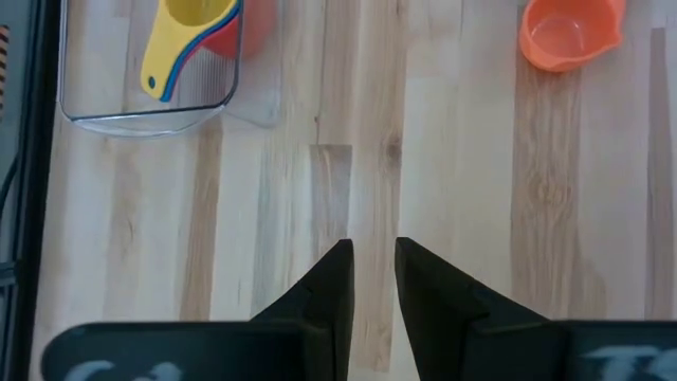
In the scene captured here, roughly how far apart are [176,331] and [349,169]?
0.274 metres

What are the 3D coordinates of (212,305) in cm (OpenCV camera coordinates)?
(-12.5, 10.7, 33.0)

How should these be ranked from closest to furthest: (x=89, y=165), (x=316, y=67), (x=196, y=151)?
(x=316, y=67)
(x=196, y=151)
(x=89, y=165)

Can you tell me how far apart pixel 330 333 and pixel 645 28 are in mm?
338

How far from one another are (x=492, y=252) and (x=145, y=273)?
0.335 meters

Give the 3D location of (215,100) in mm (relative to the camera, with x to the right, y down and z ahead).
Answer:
(-127, -95, 343)

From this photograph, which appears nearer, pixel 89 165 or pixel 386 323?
pixel 386 323

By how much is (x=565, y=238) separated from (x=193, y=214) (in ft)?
1.086

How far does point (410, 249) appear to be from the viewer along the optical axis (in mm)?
95

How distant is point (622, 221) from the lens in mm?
251

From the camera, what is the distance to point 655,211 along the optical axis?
0.810 feet

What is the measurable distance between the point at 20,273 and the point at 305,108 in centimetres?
37.0

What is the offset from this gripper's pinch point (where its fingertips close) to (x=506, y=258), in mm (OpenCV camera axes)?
(120, 32, 160)

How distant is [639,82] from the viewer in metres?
0.254

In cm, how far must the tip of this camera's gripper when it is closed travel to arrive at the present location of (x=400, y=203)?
18.8

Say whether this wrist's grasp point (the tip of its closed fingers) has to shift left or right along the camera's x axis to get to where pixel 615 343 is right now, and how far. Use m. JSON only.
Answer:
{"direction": "right", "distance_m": 0.018}

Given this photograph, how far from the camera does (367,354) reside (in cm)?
29.1

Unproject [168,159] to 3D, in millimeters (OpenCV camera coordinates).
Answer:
(-179, -36, 353)

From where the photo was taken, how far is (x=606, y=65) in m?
0.260

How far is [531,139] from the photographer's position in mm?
270

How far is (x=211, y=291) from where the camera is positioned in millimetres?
332

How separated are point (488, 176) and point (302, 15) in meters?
0.227

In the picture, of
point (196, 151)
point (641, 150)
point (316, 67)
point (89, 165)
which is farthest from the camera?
point (89, 165)

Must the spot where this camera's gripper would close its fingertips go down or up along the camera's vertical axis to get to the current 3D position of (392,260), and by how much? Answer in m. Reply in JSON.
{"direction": "down", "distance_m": 0.037}

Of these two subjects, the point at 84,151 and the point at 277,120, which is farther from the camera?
the point at 84,151

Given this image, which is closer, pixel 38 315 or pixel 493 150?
pixel 493 150

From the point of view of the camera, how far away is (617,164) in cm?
25.5
